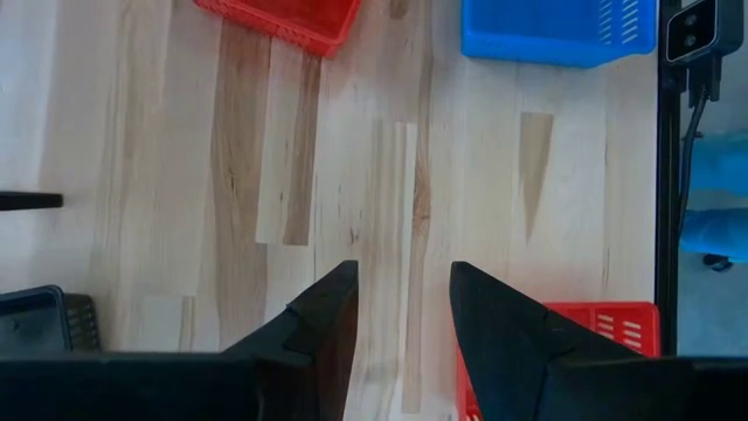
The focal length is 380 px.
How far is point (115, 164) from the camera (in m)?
0.32
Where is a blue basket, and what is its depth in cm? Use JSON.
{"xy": [528, 25], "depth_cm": 35.2}
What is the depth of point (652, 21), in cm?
29.8
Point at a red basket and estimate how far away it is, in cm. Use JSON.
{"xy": [624, 321], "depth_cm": 30.4}
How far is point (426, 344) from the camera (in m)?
0.33
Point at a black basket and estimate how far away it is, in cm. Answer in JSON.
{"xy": [48, 316], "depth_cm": 29.4}
